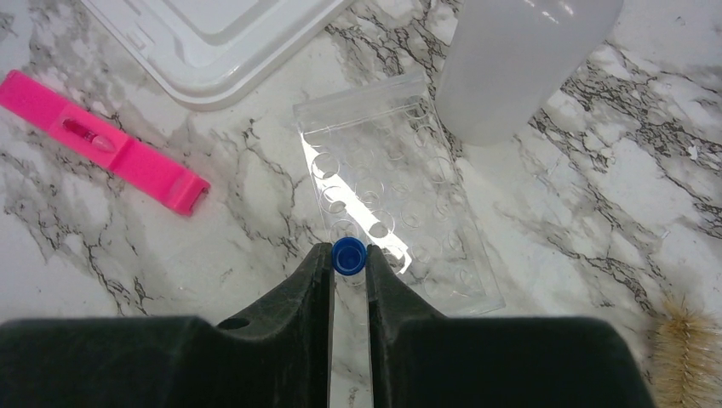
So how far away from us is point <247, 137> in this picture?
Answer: 9.3 inches
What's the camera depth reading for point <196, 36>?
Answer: 9.3 inches
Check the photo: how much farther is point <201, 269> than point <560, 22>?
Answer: 3.3 inches
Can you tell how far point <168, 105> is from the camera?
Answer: 9.5 inches
